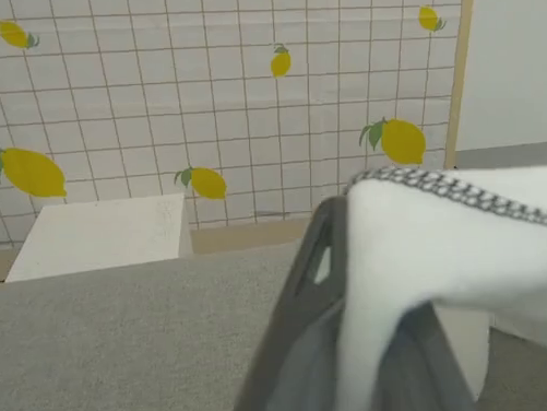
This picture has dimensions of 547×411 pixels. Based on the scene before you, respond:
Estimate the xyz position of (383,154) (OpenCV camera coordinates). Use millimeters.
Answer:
(188, -89, 895)

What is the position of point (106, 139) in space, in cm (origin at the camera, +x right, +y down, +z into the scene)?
(-25.6, -10.4, 85.1)

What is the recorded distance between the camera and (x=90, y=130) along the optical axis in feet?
2.758

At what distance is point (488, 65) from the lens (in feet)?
3.389

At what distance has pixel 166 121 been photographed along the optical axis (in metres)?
0.846

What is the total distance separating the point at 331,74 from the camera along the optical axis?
833 millimetres

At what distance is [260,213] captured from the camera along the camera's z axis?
95.5 cm

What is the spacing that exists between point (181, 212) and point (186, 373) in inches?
22.93

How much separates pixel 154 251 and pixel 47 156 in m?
0.240

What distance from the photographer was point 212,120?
85.3 cm

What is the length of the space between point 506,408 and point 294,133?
2.172ft

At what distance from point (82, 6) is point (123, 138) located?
0.664 feet

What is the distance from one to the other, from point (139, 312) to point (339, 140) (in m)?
0.602

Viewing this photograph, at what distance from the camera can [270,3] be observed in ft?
2.511

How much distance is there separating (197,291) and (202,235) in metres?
0.598

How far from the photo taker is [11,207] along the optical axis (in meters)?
0.896

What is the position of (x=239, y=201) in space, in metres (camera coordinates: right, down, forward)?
(-0.057, -0.009, 0.938)

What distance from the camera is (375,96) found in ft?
2.816

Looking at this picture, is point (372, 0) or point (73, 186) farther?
point (73, 186)
